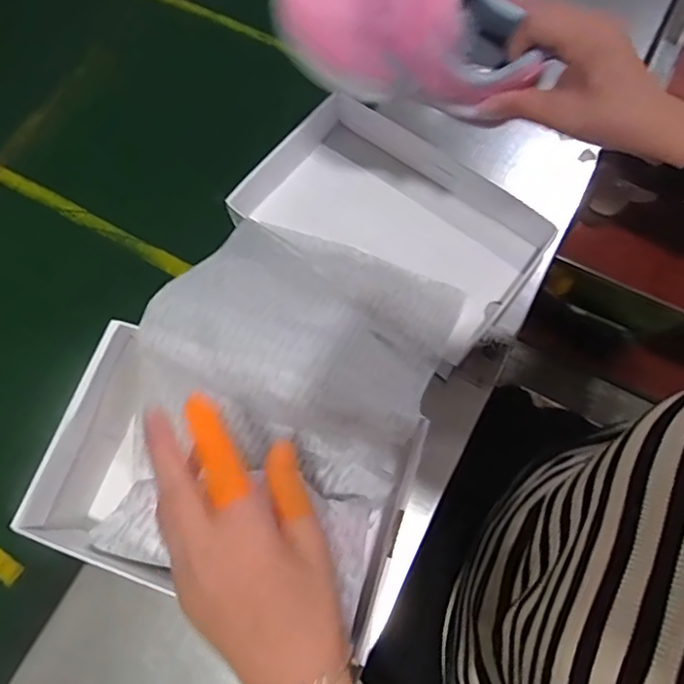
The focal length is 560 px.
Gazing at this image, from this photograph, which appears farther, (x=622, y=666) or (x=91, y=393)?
(x=91, y=393)

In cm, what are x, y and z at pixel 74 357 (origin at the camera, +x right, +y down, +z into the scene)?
(-38.0, 2.1, 79.5)

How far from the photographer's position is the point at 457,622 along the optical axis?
511mm

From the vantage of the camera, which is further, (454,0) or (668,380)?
(668,380)

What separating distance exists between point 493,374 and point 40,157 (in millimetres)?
648

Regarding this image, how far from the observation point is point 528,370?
4.470 ft

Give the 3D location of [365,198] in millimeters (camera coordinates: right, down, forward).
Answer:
(28, -167, 649)

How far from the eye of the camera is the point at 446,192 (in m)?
0.64

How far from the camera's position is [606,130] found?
0.40 meters

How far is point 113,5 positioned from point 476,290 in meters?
0.66

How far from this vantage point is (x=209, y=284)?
0.51 m

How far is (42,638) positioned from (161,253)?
1.360ft

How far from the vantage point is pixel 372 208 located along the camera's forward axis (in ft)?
2.13

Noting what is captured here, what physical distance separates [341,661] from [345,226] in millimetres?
466

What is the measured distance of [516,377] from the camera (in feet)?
4.51

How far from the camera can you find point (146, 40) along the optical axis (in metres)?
0.76

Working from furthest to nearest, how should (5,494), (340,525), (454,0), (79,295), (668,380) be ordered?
1. (668,380)
2. (79,295)
3. (5,494)
4. (340,525)
5. (454,0)

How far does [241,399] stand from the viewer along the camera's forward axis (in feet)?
1.61

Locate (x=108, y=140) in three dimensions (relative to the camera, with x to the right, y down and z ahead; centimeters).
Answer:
(-31.9, -27.6, 75.4)

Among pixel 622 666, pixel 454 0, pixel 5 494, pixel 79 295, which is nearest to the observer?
pixel 622 666

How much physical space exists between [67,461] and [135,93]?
0.52 meters

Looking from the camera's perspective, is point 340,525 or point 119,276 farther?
point 119,276

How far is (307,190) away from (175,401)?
11.46 inches
